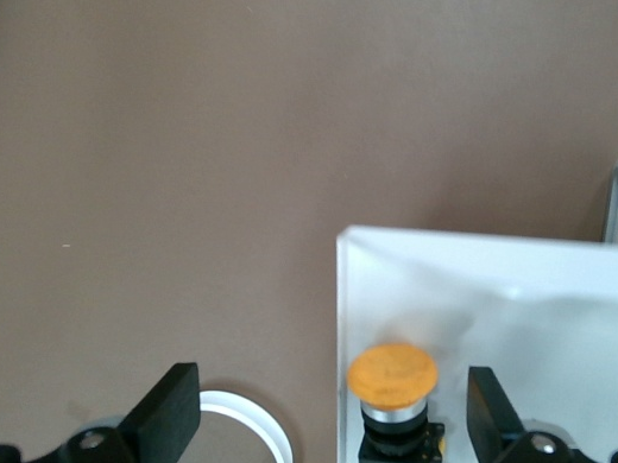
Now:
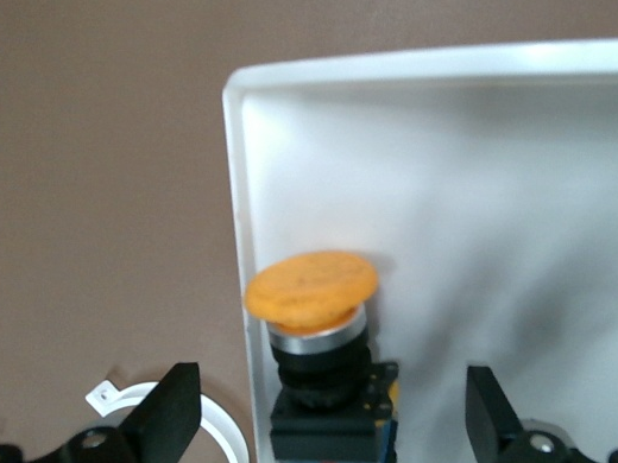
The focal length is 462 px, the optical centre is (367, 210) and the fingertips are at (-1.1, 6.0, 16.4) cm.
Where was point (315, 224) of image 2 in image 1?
[392, 319]
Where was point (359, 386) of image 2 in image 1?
[420, 443]
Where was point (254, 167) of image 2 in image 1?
[353, 284]
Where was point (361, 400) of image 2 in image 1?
[421, 452]
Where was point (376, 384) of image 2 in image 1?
[429, 439]
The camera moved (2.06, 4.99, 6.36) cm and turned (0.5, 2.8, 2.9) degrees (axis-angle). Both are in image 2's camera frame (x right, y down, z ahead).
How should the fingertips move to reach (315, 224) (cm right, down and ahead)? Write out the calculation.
In image 1: (392, 319)
Lens distortion: small
Corrected for the turn = (392, 319) rotated by (-0.5, -2.8, -2.9) degrees = (375, 322)
Disparity in y = 322 - 224 = 98 px
Pixels from centre = 322 - 210 = 112 px
Depth = (focal length × move down - pixels from centre × move ahead) / disparity = (462 × 4.99 - 112 × 6.36) / 98 = (2305.38 - 712.32) / 98 = 1593.06 / 98 = 16.3 cm
Right of the camera = (x - centre x) × depth / focal length = (315 - 367) × 16.3 / 462 = -1.8 cm
Down from the camera = (y - centre y) × depth / focal length = (224 - 210) × 16.3 / 462 = 0.5 cm
Offset = (right, down, depth) - fingertips = (-1.8, 0.5, 16.3) - (-1.1, 6.0, 16.4) = (-0.7, -5.5, -0.1) cm
Between the fingers? no
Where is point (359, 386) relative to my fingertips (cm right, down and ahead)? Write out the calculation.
In image 1: (420, 443)
Lens distortion: small
Corrected for the turn = (420, 443) rotated by (-0.5, -2.8, -2.9) degrees = (409, 444)
Disparity in y = 444 - 386 = 58 px
Pixels from centre = 444 - 210 = 234 px
Depth = (focal length × move down - pixels from centre × move ahead) / disparity = (462 × 4.99 - 234 × 6.36) / 58 = (2305.38 - 1488.24) / 58 = 817.14 / 58 = 14.1 cm
Right of the camera = (x - centre x) × depth / focal length = (359 - 367) × 14.1 / 462 = -0.2 cm
Down from the camera = (y - centre y) × depth / focal length = (386 - 210) × 14.1 / 462 = 5.4 cm
Offset = (right, down, depth) - fingertips = (-0.2, 5.4, 14.1) - (-1.1, 6.0, 16.4) = (0.9, -0.6, -2.3) cm
Between the fingers? yes
